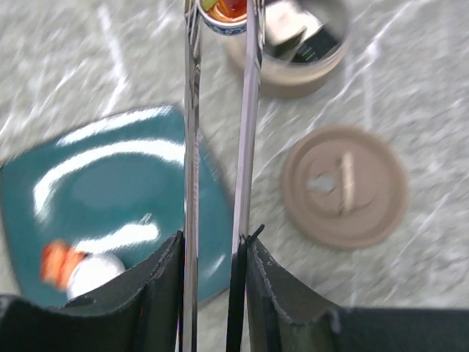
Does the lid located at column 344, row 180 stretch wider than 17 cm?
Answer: No.
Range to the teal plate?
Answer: 28.8 cm.
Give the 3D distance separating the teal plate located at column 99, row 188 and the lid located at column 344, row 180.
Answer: 21.5 cm.
